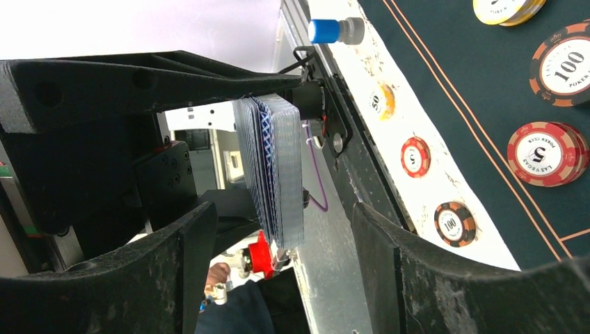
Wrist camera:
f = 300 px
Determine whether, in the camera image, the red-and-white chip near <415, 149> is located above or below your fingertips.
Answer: The red-and-white chip near <415, 149> appears above the fingertips in the camera image.
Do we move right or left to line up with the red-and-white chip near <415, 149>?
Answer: Looks like right.
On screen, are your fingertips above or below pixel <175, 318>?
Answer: In the photo, the fingertips are above pixel <175, 318>.
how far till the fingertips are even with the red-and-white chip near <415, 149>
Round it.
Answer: It's 13 cm.
